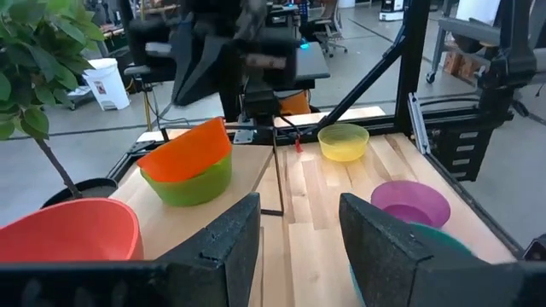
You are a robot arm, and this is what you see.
the depth at the lime green bowl at (192, 184) in millimeters? Answer in JSON.

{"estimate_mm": 327}

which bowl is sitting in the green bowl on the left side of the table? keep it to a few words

the orange one

Please report the distance between the lens and the spot at pixel (111, 157). (Unit: millimeters) Answer in JSON.

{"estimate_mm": 2607}

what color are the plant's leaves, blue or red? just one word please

green

Could you estimate how far the spot at pixel (351, 15) is from the camera in millimeters? Answer in JSON.

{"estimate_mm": 5690}

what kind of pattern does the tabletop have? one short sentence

it has a wood grain pattern made of strips in different light tan shades.

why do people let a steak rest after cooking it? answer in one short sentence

resting helps the meat hold on to its juices when you cut it.

